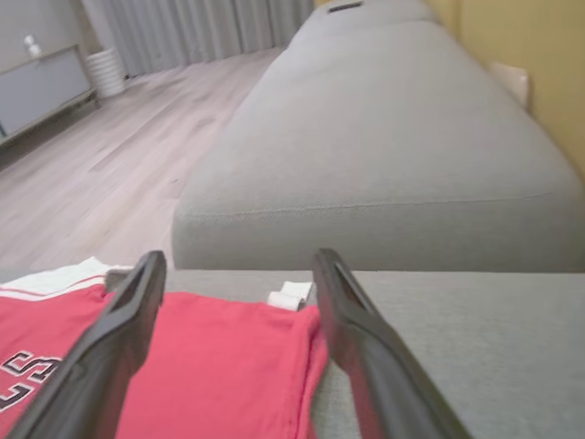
**What's the camera's distance to the point at (58, 388), in mm? Return JSON.**
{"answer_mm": 60}

**What's the depth of the point at (238, 199) in this frame, in mm? Return JSON.**
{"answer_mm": 533}

**Measure the point at (280, 166) to the point at (5, 317), straight line. Answer in mm. Return JSON.**
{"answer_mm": 400}

